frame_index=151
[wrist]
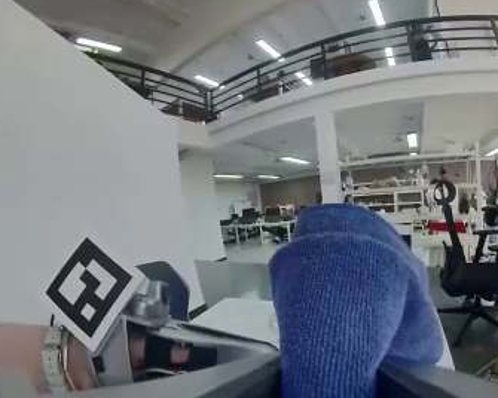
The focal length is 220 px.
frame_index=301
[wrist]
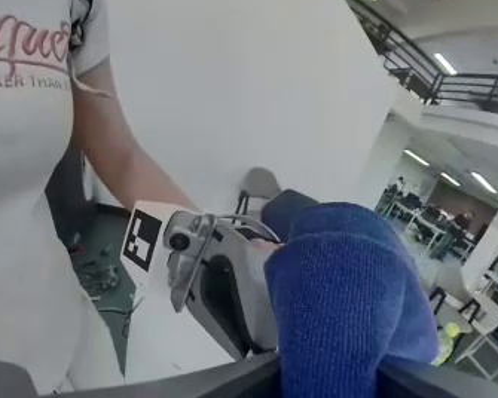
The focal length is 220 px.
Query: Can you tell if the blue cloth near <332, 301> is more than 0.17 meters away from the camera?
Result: No
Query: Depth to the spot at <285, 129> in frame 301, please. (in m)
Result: From the lens, the spot at <285, 129> in frame 301 is about 1.96 meters away.
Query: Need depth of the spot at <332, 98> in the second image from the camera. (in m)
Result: The spot at <332, 98> in the second image has a depth from the camera of 1.89 meters.
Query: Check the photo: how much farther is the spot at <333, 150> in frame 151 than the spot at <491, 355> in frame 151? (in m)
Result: Behind the spot at <491, 355> in frame 151, at a greater camera distance, sits the spot at <333, 150> in frame 151, by 2.40 meters.
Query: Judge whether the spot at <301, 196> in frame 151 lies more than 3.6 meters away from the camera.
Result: Yes
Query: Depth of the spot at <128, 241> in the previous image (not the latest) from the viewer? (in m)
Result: The spot at <128, 241> in the previous image (not the latest) sits 1.90 meters from the camera.
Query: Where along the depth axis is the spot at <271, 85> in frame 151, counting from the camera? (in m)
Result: From the lens, the spot at <271, 85> in frame 151 is about 4.11 meters away.
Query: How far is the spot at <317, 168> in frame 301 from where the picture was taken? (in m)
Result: By my estimate, the spot at <317, 168> in frame 301 is 2.14 meters from the camera.
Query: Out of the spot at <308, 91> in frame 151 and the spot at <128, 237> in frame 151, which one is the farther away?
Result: Of the two, the spot at <308, 91> in frame 151 and the spot at <128, 237> in frame 151, the farther is the spot at <308, 91> in frame 151.
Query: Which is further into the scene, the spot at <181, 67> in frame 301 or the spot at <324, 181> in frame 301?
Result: Of the two, the spot at <181, 67> in frame 301 and the spot at <324, 181> in frame 301, the farther is the spot at <324, 181> in frame 301.
